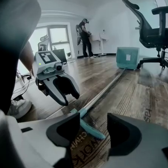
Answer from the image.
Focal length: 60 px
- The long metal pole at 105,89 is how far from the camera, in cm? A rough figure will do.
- 27 cm
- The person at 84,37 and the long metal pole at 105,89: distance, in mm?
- 2487 mm
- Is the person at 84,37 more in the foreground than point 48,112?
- nope
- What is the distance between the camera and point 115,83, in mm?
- 303 mm
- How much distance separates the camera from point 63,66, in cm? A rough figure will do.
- 126 cm
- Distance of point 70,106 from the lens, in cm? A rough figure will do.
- 23 cm
